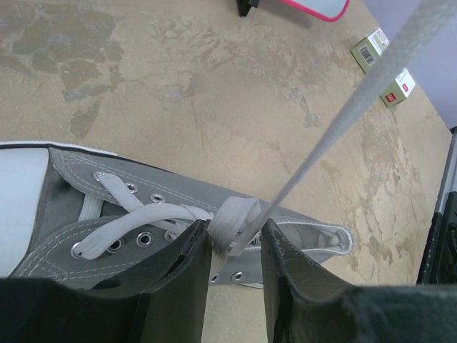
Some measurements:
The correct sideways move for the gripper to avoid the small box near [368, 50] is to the left.
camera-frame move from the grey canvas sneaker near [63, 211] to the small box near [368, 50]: 27.2 centimeters right, 20.7 centimeters up and 31.0 centimeters forward
